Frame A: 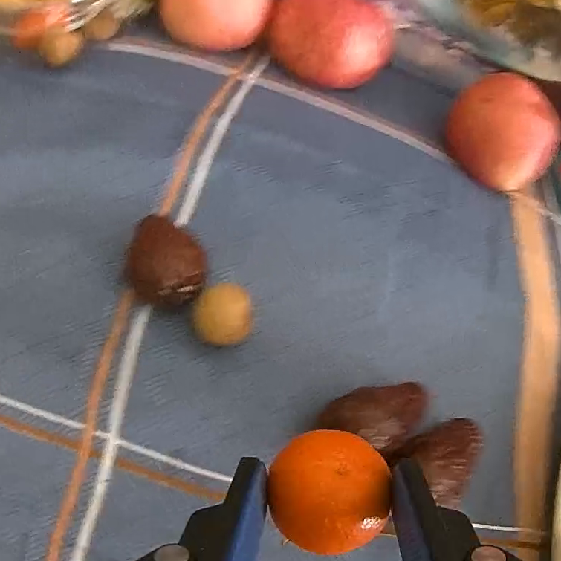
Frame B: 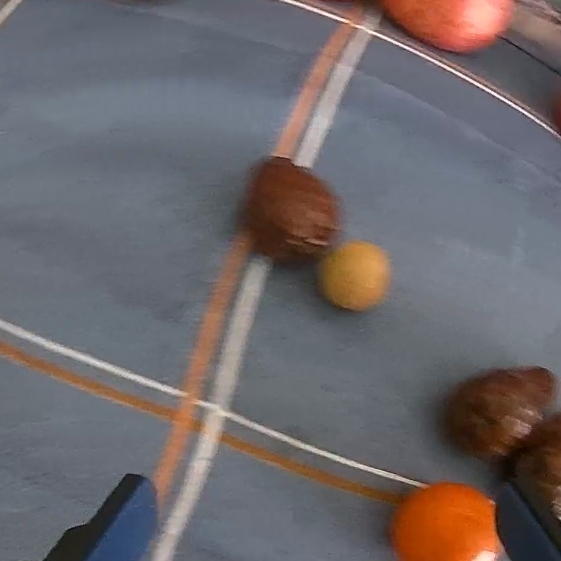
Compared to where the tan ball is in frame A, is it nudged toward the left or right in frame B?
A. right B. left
A.
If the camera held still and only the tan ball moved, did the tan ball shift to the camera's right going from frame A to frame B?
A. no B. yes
B.
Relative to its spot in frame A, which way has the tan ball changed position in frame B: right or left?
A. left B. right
B.
